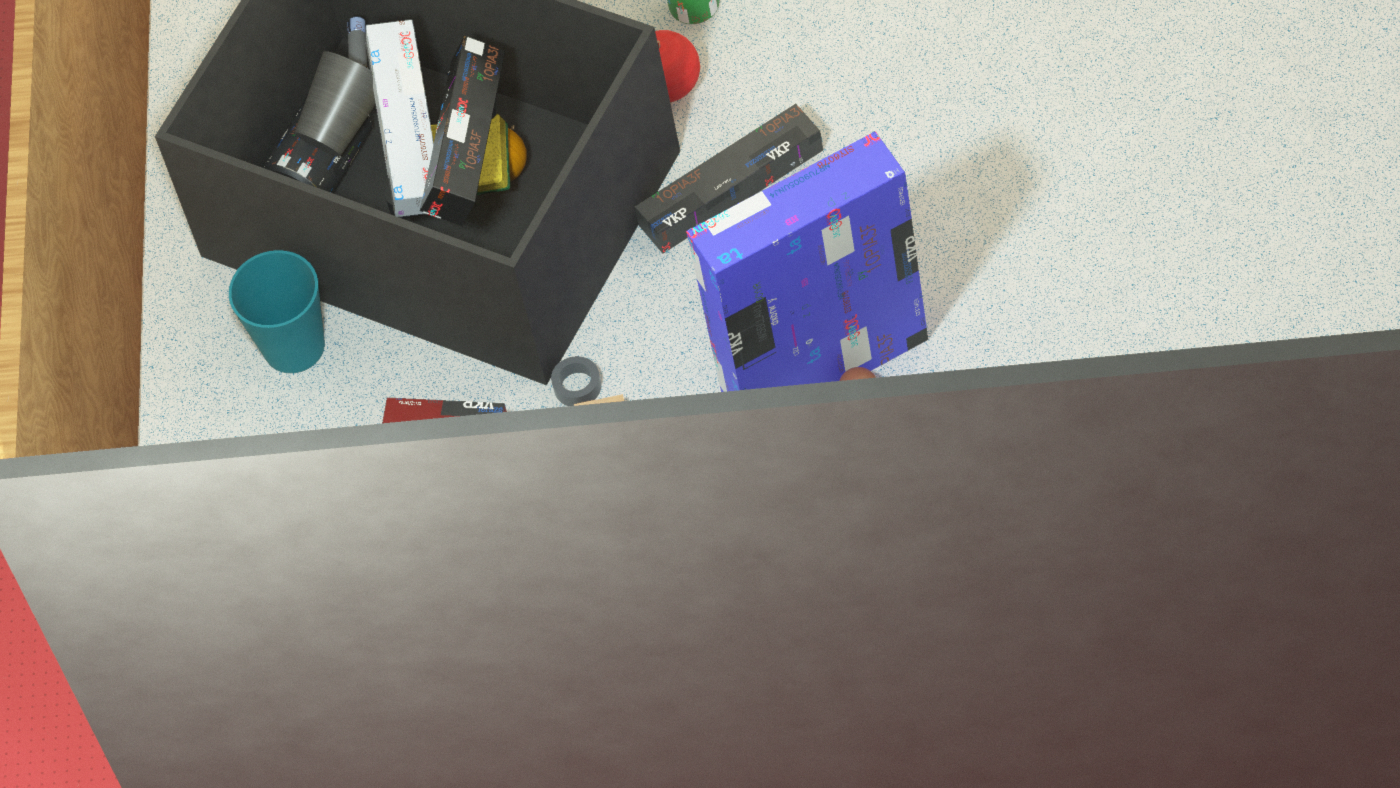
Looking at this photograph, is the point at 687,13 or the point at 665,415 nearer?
the point at 665,415

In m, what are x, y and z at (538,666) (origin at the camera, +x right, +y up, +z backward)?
(-0.148, -0.250, -4.231)

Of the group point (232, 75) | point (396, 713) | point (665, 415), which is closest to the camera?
point (665, 415)

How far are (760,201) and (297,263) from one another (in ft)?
1.736

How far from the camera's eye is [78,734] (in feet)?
17.523

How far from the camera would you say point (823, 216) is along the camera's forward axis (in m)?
4.276

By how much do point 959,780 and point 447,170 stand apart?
77.1 cm

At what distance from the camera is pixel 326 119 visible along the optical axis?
4.608 m

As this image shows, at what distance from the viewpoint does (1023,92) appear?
15.368 ft

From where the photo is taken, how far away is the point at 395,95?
4559 mm

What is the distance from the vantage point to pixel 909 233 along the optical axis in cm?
437.6

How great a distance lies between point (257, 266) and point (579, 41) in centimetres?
39.0

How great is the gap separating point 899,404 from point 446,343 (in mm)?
855

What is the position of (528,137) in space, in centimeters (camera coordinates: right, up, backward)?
(-17.6, 26.2, -472.2)

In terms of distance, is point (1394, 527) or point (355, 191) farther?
point (355, 191)

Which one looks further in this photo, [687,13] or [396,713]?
[687,13]

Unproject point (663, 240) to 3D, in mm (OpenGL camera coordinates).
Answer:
(-37, 154, -4616)

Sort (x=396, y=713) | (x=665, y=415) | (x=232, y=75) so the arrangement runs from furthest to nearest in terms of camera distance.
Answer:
(x=232, y=75) > (x=396, y=713) > (x=665, y=415)

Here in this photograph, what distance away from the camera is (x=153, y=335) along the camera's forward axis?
4.654 metres

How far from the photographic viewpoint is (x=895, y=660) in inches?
167.27

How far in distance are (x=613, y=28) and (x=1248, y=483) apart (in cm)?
89.1

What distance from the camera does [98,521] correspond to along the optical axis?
156.27 inches

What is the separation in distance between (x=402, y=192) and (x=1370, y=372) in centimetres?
110.1
